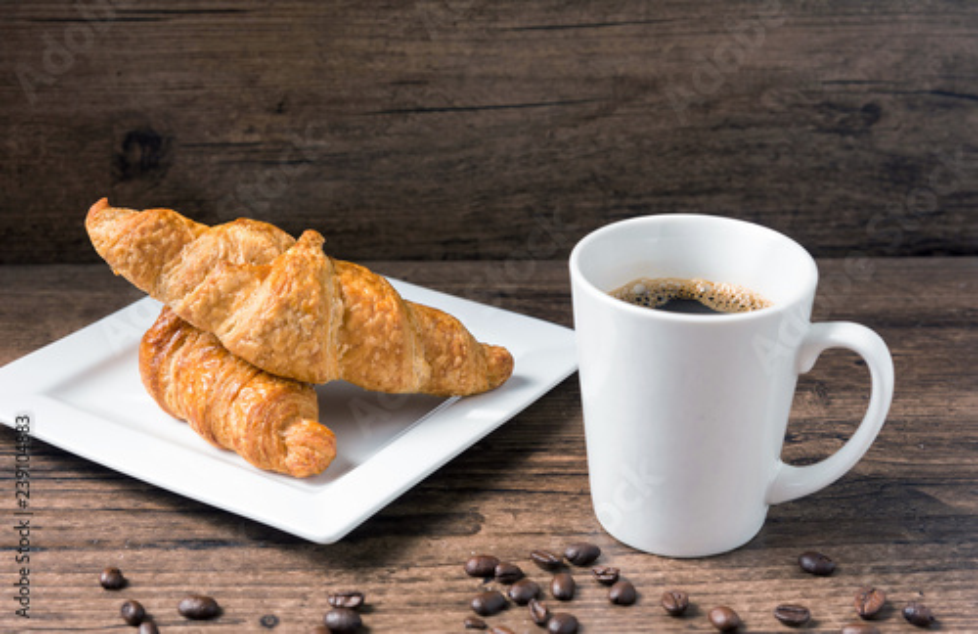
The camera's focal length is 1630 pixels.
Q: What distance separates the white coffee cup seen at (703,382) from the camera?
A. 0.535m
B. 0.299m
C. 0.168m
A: A.
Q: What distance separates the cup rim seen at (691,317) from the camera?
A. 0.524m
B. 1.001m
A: A.
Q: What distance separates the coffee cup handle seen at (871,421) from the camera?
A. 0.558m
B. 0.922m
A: A.
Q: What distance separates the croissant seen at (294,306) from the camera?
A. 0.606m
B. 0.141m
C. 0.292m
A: A.
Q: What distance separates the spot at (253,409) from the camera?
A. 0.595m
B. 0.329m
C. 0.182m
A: A.
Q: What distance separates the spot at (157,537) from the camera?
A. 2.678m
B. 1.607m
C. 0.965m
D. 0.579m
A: D.
